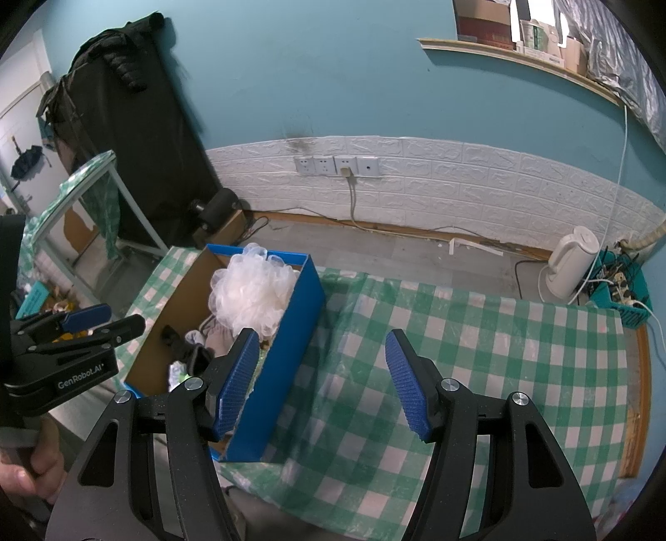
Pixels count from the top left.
Input: what is distance of the spot at column 405, row 266 to the camera
Answer in centimeters. Just the number.
Output: 90.8
Input: what is distance of the spot at column 231, row 395 to the camera
Answer in centimeters. Just the number.
Output: 7.9
Input: what is distance of the spot at column 279, row 455 to the camera
Answer in centimeters. Just the number.
Output: 29.0
Input: what is distance of the spot at column 303, row 445 to the camera
Answer in centimeters. Just the number.
Output: 28.5
Input: what is distance of the spot at column 297, row 488 to the camera
Answer in centimeters. Just the number.
Output: 24.1
Input: what is distance of the spot at column 175, row 70 to the camera
Answer in centimeters. Just the number.
Output: 72.0
Input: What's the depth to the spot at column 118, row 255, in centimeters? Just the number.
Output: 137.6
